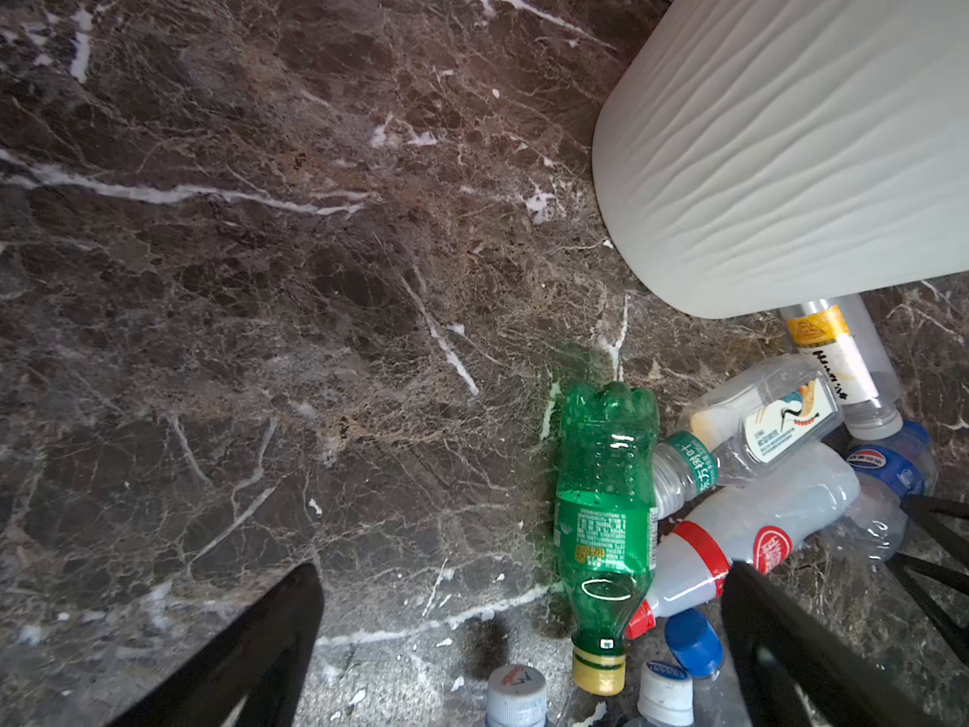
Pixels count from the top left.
A curtain drawn sideways across the camera's view hides the green bottle at pixel (608, 432) sooner than the yellow label at pixel (818, 329). Was it drawn from the right or left?
A. right B. left
B. left
Tapping the blue label at pixel (875, 460) on its left edge sends it which way, away from the centre or toward the centre of the image?
A. away from the centre B. toward the centre
A. away from the centre
To drag the green bottle at pixel (608, 432) away from the yellow label at pixel (818, 329), should I pull it rightward in the picture?
A. yes B. no
B. no
If a sonar at the camera pinged, whose echo would come back last, the green bottle at pixel (608, 432) or the yellow label at pixel (818, 329)?
A. the yellow label B. the green bottle
A. the yellow label
If both were identical tools, which would look smaller to this wrist camera, the yellow label at pixel (818, 329) or the green bottle at pixel (608, 432)?
A. the yellow label B. the green bottle
A. the yellow label
